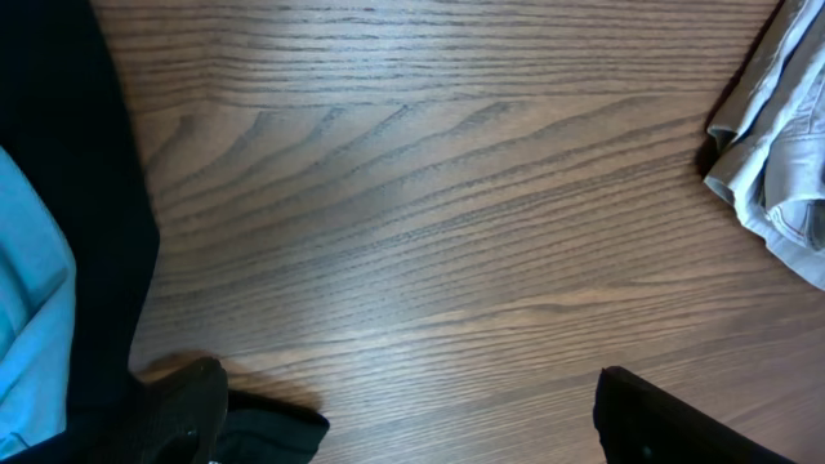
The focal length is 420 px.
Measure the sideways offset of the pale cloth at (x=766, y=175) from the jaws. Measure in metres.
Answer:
Right: 0.227m
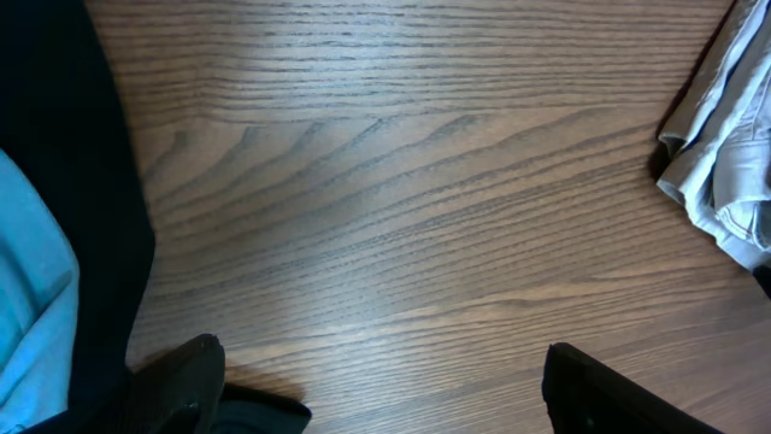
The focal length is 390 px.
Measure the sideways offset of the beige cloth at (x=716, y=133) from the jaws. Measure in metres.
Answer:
Right: 0.215m
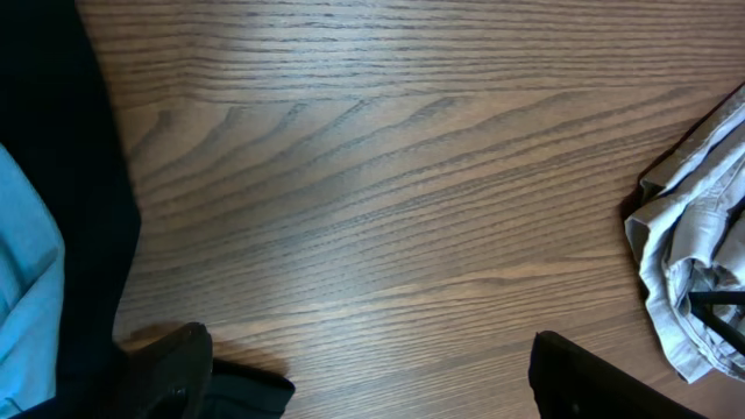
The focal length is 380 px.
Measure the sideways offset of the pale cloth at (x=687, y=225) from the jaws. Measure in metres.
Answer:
Right: 0.238m
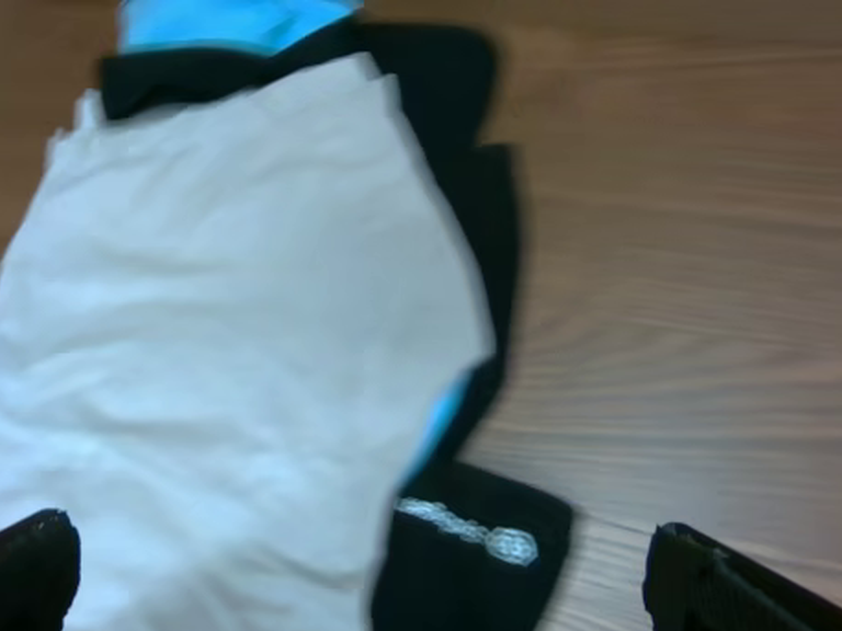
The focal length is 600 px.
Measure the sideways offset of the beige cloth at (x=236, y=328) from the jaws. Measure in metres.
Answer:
Left: 0.081m
